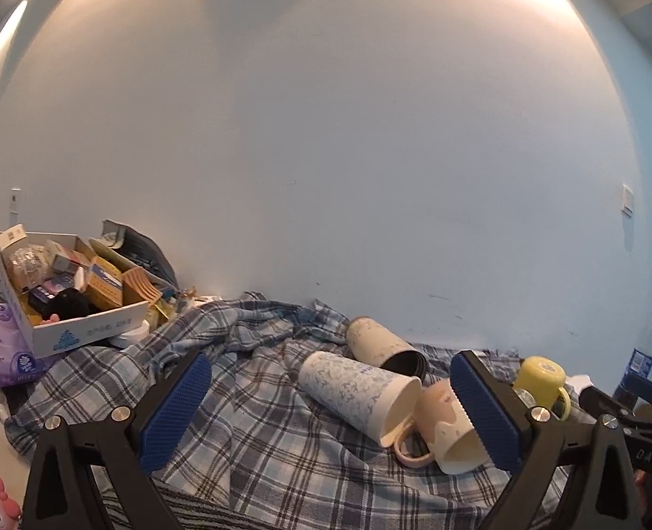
- pixel (340, 513) vs pixel (280, 88) farther: pixel (280, 88)
- pixel (268, 185) z-depth: 55 cm
- measured depth of pixel (250, 130): 53 cm
- pixel (452, 483) depth: 21 cm
